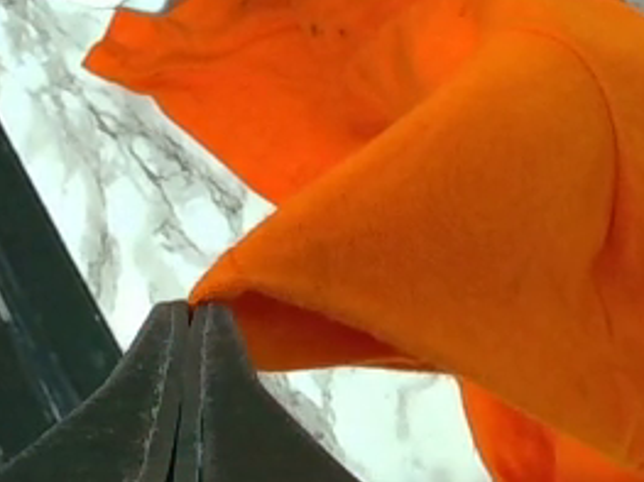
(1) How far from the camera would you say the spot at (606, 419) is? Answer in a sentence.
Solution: It's 312 millimeters away.
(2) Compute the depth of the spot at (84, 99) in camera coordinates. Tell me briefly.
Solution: Approximately 556 millimeters.
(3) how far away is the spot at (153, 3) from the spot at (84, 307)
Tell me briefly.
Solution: roughly 290 millimeters
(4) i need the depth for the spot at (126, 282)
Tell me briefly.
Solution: 542 millimeters or so.
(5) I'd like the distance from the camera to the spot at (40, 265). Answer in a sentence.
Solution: I'd estimate 577 millimeters.
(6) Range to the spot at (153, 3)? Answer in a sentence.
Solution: I'd say 309 millimeters.
